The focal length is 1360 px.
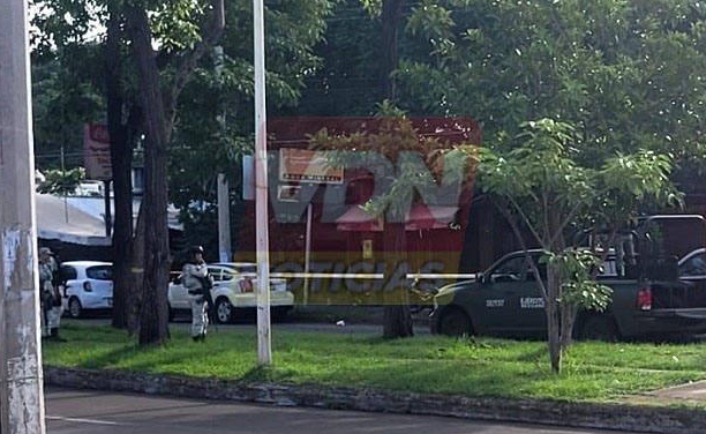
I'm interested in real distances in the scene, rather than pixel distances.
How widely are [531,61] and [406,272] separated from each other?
957cm

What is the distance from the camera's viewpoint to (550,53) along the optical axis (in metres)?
16.4

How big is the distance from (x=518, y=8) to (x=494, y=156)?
2.01 meters

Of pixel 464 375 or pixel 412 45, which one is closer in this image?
pixel 464 375

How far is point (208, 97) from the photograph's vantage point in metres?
25.4

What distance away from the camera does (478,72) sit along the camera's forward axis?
1694cm

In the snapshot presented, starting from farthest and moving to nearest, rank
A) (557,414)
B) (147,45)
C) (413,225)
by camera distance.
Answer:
(413,225), (147,45), (557,414)

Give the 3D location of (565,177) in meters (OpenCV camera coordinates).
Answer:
(2.44, -0.46, 15.58)

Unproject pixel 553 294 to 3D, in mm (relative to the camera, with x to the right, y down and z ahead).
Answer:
(2479, 965, 16844)

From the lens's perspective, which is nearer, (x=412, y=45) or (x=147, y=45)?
(x=147, y=45)

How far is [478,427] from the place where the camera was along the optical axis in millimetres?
14289

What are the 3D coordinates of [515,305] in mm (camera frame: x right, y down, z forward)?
(2768, 1507, 23221)

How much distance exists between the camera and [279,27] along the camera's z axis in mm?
23082

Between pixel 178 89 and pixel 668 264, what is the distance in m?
8.34

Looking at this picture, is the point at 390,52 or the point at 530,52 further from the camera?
the point at 390,52

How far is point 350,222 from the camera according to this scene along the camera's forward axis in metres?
33.2

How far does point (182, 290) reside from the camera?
35.5 m

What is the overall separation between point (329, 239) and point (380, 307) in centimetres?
219

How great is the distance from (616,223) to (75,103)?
12.8 m

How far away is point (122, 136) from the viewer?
88.5ft

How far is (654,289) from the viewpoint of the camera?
2125 centimetres

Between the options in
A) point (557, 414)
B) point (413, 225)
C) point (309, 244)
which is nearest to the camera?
point (557, 414)

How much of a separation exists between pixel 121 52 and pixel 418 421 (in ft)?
39.8
